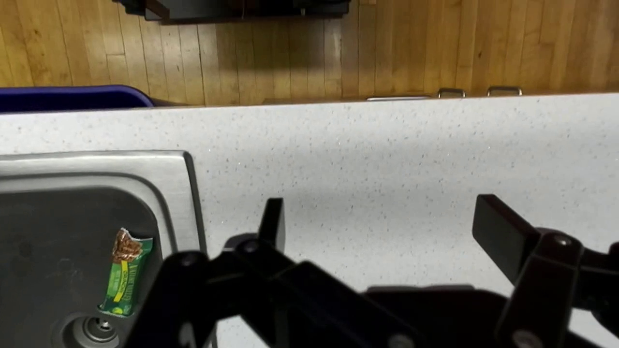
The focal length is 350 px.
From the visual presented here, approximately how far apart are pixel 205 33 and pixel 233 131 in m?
0.92

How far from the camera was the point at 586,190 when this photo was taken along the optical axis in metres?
0.42

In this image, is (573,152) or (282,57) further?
(282,57)

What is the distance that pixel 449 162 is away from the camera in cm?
39.8

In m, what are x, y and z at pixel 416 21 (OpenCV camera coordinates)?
(0.349, -0.501, 1.191)

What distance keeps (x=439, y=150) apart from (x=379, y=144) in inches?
2.70

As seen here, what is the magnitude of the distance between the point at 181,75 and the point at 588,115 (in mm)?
1113

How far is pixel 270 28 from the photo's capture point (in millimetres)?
1161

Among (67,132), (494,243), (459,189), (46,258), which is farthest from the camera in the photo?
(46,258)

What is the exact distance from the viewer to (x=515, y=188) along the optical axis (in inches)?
16.29

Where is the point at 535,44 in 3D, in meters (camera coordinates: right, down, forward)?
(0.788, -0.444, 1.250)

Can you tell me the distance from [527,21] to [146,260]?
54.34 inches

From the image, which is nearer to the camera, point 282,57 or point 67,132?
point 67,132

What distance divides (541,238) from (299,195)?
29.1 cm

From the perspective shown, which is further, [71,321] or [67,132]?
[71,321]

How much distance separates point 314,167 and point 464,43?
1.08 metres

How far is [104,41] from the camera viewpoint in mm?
1138

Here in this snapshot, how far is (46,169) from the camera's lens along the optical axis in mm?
353

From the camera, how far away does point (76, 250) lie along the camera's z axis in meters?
0.52

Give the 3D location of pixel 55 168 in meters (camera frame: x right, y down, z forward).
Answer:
(-0.257, -0.002, 0.354)

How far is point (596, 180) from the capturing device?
1.383 feet

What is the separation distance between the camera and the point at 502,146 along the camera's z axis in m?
0.40

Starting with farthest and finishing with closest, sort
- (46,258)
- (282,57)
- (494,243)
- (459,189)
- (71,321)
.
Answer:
(282,57) > (71,321) > (46,258) > (459,189) > (494,243)
